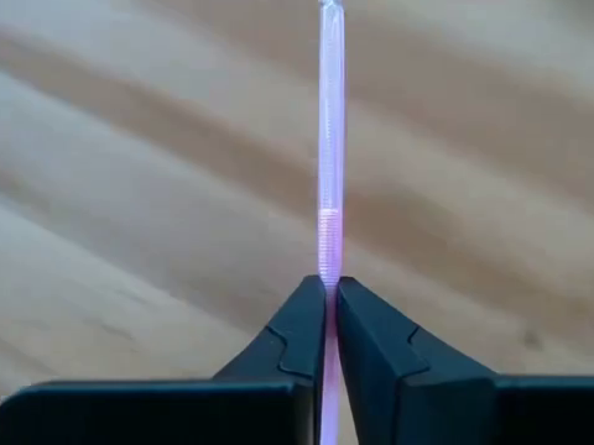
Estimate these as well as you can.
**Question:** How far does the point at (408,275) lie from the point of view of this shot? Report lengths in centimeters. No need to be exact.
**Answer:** roughly 13 cm

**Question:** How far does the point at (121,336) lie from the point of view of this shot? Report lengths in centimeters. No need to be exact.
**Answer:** roughly 14 cm

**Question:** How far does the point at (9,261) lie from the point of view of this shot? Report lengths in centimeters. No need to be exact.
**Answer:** roughly 15 cm

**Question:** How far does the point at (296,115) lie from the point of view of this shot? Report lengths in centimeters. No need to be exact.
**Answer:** roughly 14 cm

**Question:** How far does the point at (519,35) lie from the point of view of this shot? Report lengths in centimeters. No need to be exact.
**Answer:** roughly 14 cm

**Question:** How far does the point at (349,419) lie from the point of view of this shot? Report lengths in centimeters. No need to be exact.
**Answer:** roughly 13 cm

